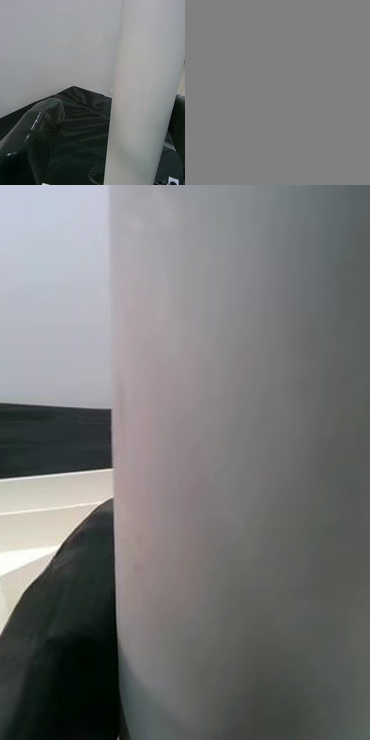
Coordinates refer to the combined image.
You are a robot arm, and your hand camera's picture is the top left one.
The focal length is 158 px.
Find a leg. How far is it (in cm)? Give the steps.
Location: (144, 97)
Opposite edges: (113, 89), (176, 95)
Span in pixels = √((176 - 113)² + (95 - 89)²) = 63 px
Actual span ≈ 3.1 cm
Depth = focal length · actual span / span in pixels = 158 · 3.1 / 63 = 7.8 cm
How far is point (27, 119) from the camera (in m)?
0.067
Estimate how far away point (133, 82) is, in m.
0.072
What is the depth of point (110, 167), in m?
0.089
